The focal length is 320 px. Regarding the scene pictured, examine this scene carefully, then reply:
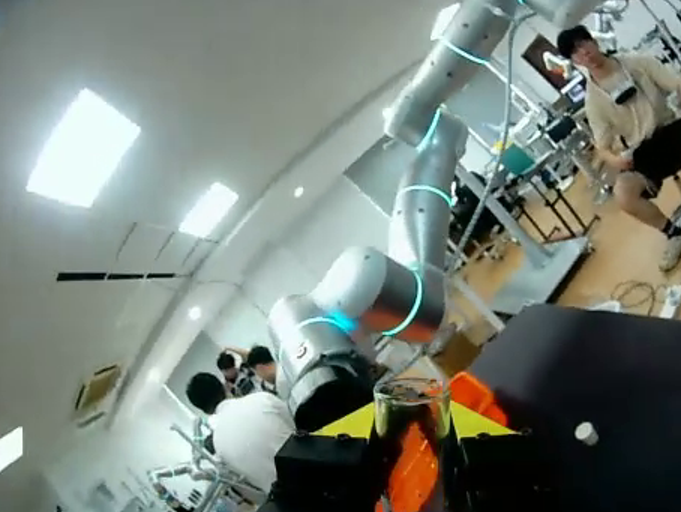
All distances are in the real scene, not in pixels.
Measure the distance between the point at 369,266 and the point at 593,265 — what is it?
2070mm

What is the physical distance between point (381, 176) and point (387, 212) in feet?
2.223

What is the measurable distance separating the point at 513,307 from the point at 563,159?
2.958 metres

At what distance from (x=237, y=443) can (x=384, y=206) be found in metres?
4.712

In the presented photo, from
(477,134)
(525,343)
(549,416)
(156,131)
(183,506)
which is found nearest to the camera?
(549,416)

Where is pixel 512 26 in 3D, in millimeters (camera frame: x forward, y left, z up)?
(392, -265, 418)

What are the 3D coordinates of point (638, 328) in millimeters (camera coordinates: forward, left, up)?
(283, -398, -91)

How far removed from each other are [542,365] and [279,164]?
3611mm

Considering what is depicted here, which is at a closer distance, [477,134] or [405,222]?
[405,222]

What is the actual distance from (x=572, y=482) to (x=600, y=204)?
2.906 meters

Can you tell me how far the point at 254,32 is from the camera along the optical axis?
164.2 cm

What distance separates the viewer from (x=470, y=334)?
2.561 m

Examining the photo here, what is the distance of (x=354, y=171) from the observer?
218.21 inches

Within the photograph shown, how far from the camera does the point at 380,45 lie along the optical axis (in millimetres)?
2875

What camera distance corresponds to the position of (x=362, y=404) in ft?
0.824

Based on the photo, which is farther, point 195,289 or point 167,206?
point 195,289

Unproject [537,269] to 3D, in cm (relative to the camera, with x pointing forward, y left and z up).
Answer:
(214.3, -152.4, -8.3)

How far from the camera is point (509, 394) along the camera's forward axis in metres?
0.447

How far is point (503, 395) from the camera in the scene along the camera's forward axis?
0.458 metres

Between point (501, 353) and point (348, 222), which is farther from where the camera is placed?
point (348, 222)

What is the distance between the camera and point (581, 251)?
1764 millimetres

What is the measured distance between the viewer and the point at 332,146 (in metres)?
4.157

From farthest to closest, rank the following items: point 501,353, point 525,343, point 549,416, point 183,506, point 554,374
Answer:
point 183,506 > point 501,353 > point 525,343 > point 554,374 > point 549,416
